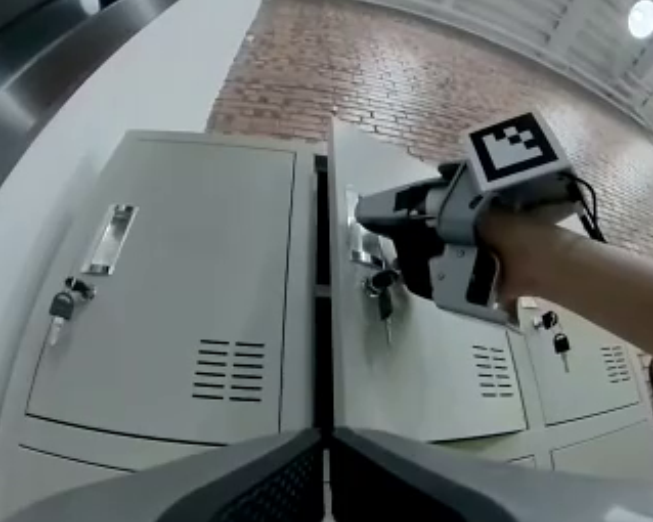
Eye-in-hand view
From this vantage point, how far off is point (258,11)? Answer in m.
approx. 2.078 metres
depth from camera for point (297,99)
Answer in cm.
approx. 136.9 centimetres
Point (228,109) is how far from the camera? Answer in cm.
approx. 123.5 centimetres
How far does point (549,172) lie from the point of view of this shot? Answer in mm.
approx. 179 millimetres
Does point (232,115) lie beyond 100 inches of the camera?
no
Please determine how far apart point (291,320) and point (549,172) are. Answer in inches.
approx. 10.7 inches
